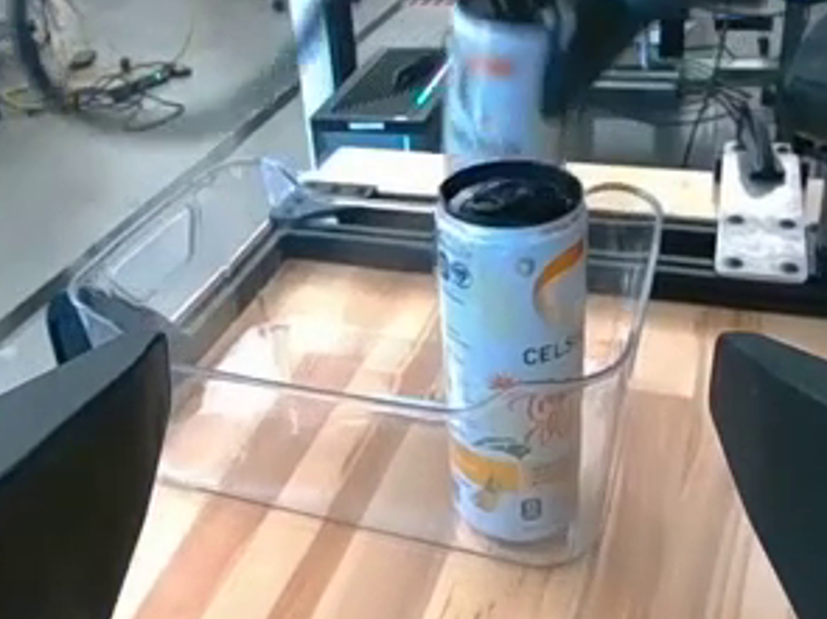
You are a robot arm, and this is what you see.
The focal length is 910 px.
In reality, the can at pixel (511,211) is 5 centimetres wide.
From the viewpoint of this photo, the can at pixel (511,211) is 33 centimetres away.
